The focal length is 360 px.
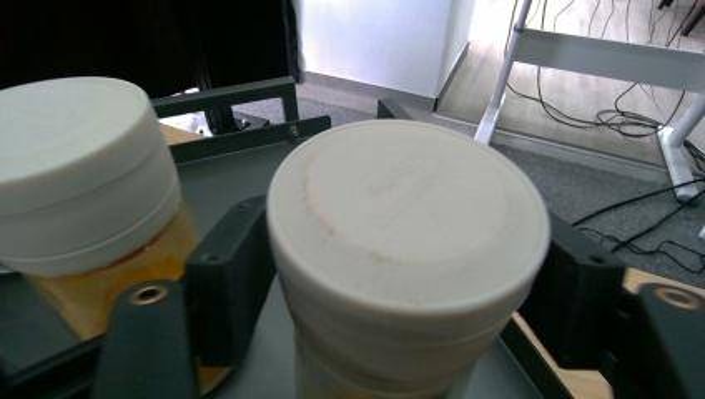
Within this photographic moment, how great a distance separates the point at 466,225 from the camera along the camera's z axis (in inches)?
2.77

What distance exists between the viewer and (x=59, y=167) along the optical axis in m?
0.079

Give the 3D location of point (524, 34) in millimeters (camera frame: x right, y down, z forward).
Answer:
(776, -744, 1617)

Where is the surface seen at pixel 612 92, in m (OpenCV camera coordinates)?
(1.462, -0.601, 2.012)

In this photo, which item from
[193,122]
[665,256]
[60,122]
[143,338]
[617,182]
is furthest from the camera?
[193,122]

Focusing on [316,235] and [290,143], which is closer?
[316,235]

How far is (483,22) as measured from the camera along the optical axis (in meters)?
2.722

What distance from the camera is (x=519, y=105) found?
1914 mm

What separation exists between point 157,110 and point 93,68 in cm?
118.9

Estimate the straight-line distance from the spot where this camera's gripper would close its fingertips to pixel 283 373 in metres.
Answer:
0.111

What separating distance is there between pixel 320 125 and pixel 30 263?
250 millimetres

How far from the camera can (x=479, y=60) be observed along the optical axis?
2.330 metres

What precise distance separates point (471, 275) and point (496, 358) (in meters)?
0.148

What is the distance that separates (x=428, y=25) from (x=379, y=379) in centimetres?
182.8

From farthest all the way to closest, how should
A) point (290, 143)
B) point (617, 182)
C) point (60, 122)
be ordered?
point (617, 182) > point (290, 143) > point (60, 122)

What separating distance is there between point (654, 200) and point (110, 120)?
5.996 ft

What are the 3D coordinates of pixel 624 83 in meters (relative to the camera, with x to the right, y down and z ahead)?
(1.556, -0.660, 2.050)

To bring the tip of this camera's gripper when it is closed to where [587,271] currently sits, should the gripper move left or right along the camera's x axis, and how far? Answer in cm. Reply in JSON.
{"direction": "right", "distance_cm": 3.5}

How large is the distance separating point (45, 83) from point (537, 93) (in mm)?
2245

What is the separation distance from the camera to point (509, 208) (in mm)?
74

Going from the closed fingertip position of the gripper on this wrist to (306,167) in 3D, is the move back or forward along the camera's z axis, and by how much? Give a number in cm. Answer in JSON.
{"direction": "back", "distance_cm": 3.1}

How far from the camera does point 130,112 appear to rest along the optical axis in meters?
0.095

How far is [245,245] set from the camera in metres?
0.075

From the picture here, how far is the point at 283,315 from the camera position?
200mm

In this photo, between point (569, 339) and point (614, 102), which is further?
point (614, 102)

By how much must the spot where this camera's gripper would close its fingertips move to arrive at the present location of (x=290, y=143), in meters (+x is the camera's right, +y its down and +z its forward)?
(-0.063, -0.055, 0.205)
